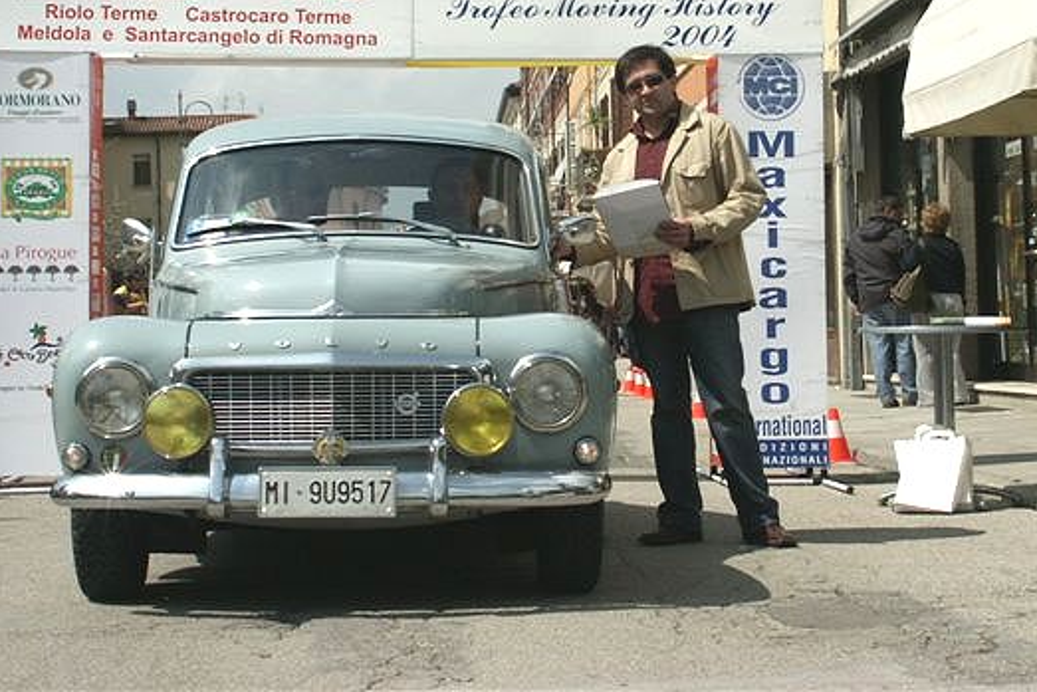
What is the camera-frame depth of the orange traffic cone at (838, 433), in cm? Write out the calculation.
Edge pixels: (830, 407), (851, 464)
Actual size across the line of sight ≈ 40.1 cm
Apparent size = √((851 - 830)² + (464 - 407)²) = 61 px
Focal length ≈ 1820 px
Depth = focal length · actual size / apparent size = 1820 · 40.1 / 61 = 1196.4 cm
